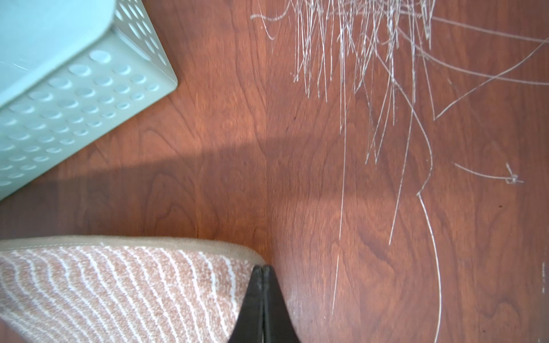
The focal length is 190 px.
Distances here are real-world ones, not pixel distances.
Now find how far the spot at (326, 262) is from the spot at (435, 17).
20.7 cm
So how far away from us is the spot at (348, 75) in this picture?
16.2 cm
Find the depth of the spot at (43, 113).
12.9 cm
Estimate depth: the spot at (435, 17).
15.5 cm
